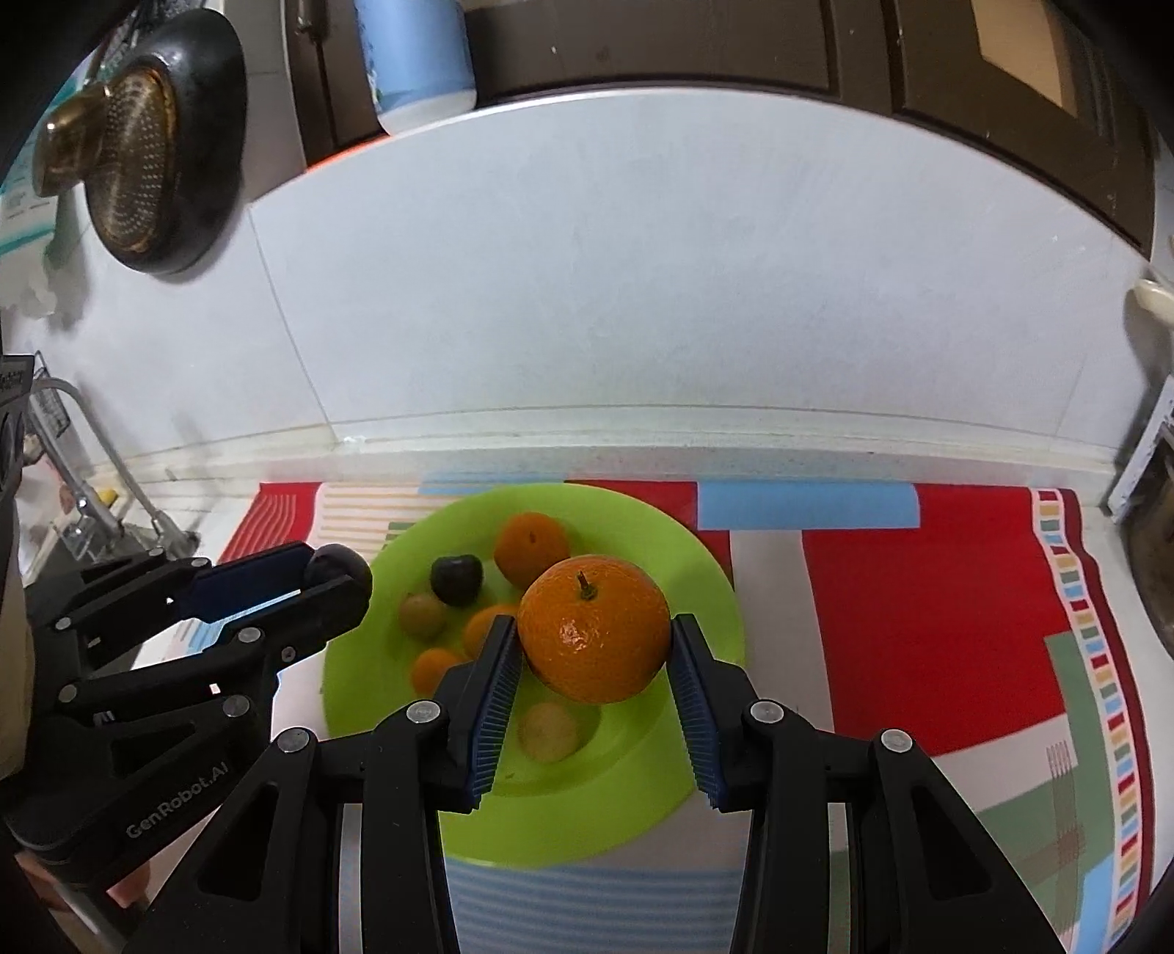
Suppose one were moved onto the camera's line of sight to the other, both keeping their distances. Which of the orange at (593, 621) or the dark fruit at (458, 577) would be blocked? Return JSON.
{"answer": "the dark fruit"}
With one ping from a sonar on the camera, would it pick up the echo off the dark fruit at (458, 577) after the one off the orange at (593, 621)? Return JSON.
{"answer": "yes"}
